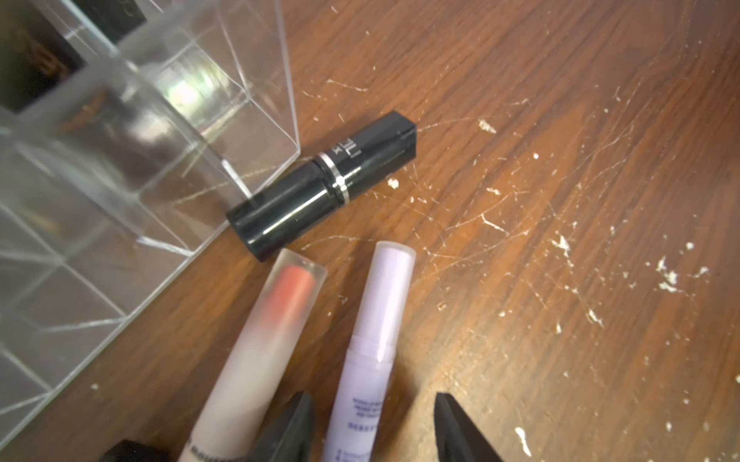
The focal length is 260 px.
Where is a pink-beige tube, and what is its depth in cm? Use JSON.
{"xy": [229, 419], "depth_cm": 8.1}
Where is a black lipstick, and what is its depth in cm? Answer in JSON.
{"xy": [286, 209], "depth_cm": 9.3}
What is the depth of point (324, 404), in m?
0.103
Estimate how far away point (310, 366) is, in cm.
10.4
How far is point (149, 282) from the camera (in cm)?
9.5
